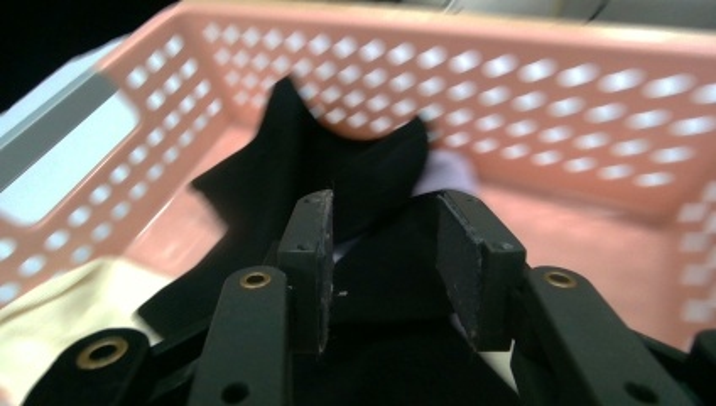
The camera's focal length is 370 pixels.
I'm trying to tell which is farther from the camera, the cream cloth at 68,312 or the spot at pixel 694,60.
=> The cream cloth at 68,312.
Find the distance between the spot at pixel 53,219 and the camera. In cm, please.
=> 17.9 cm.
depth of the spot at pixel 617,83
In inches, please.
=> 5.5 in.
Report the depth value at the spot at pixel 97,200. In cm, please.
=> 19.5 cm.
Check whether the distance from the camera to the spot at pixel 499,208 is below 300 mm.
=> Yes.
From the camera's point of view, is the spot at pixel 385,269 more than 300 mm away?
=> No.
